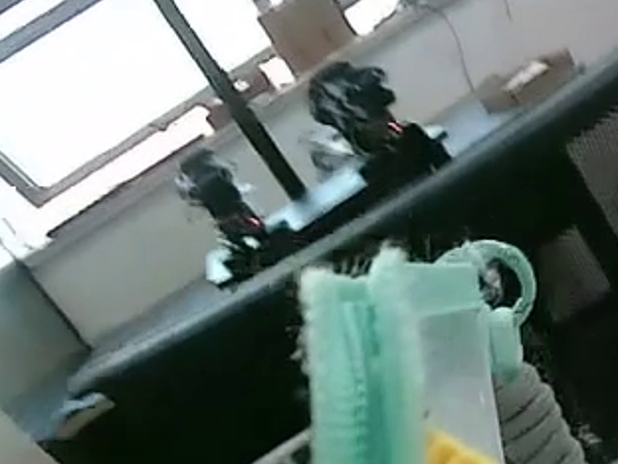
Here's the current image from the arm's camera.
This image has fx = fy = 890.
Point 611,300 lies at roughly 0.58 m from the camera.
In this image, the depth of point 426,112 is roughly 2.09 m.
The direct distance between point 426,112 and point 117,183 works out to 0.71 m.
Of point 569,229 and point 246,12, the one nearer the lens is point 569,229.
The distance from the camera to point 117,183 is 1.97 m.
